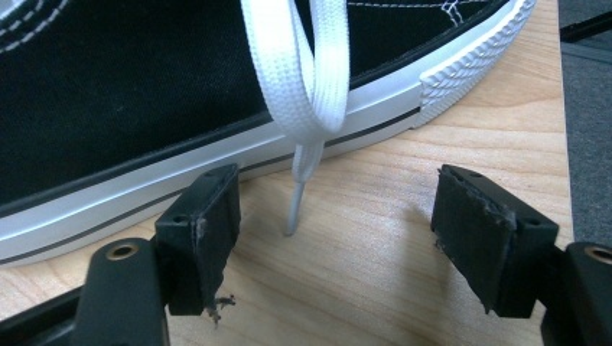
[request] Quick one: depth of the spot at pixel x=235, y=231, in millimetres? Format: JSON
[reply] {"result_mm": 90}
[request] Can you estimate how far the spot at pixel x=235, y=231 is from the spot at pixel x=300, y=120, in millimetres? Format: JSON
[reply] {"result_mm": 39}
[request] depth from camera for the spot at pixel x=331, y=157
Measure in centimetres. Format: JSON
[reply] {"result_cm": 12.1}
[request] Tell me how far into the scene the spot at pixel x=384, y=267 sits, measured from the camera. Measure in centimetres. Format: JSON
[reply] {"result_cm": 10.1}
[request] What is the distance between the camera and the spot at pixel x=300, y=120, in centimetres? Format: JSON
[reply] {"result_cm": 7.0}
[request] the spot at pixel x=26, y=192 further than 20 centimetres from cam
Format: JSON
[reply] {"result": false}
